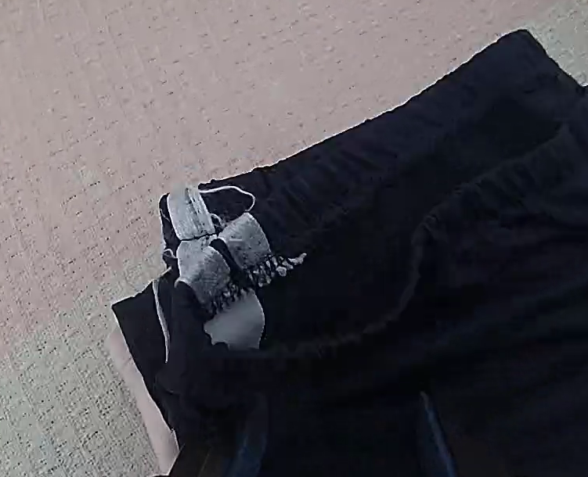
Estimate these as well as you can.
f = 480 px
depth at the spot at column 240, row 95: 19.5 cm
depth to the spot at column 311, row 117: 19.7 cm
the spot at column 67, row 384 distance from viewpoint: 13.4 cm
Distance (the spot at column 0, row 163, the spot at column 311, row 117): 12.7 cm
